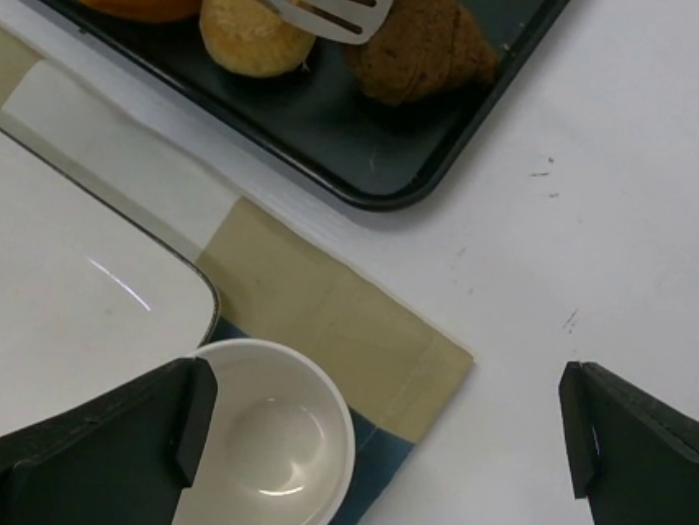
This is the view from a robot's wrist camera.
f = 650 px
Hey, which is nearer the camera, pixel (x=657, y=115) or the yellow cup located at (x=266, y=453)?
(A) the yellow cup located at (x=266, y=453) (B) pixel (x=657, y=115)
A
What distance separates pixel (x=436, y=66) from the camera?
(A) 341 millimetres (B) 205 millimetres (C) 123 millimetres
A
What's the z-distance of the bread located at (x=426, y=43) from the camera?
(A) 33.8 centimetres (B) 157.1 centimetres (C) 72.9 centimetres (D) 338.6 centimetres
A
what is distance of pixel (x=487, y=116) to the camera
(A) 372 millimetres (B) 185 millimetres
A
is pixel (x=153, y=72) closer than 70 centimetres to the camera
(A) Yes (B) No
A
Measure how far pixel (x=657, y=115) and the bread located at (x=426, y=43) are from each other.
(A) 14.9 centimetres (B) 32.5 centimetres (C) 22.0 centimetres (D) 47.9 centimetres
A
